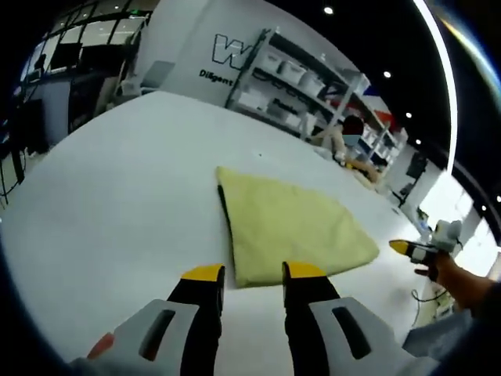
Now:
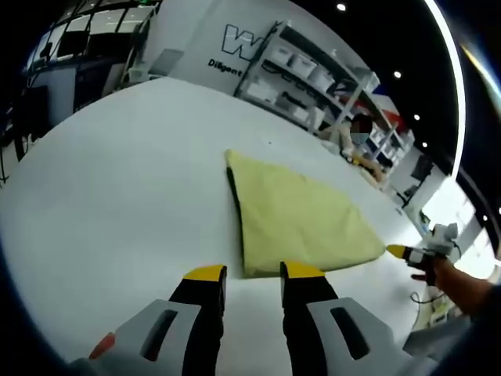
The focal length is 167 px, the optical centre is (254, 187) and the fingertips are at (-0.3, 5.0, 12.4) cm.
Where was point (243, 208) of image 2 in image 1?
[234, 224]
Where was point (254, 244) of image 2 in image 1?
[245, 257]
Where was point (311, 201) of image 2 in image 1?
[302, 211]
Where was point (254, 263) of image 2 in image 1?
[246, 275]
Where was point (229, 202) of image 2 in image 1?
[220, 218]
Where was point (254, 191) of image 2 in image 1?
[245, 207]
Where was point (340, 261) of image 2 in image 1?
[333, 267]
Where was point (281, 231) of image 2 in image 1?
[272, 243]
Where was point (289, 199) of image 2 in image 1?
[279, 211]
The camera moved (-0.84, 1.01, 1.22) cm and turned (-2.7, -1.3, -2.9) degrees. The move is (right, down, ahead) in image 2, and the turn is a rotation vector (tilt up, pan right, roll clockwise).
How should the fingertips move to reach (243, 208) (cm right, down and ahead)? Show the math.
In image 1: (234, 224)
Lens distortion: small
Without the rotation = (234, 224) rotated by (2.7, 1.3, 2.9) degrees = (236, 215)
Parallax in x = 236 − 243 = -7 px, too small to triangulate
Depth ≈ 18.8 cm
Right of the camera = (x − centre x) × depth / focal length = (243 − 254) × 18.8 / 167 = -1.2 cm
Down from the camera = (y − centre y) × depth / focal length = (208 − 187) × 18.8 / 167 = 2.4 cm
From the fingertips = (right, down, depth) − fingertips = (-1.2, 2.4, 18.8) − (-0.3, 5.0, 12.4) = (-0.9, -2.6, 6.4) cm
Between the fingers? no
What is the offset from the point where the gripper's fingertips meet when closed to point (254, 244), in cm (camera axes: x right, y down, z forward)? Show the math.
In image 1: (245, 257)
Lens distortion: small
Without the rotation = (245, 257) rotated by (2.7, 1.3, 2.9) degrees = (246, 247)
Parallax in x = 246 − 254 = -8 px, too small to triangulate
Depth ≈ 16.1 cm
Right of the camera ≈ 0.0 cm
Down from the camera ≈ 5.7 cm
From the fingertips = (right, down, depth) − fingertips = (0.0, 5.7, 16.1) − (-0.3, 5.0, 12.4) = (0.3, 0.7, 3.7) cm
Between the fingers? no
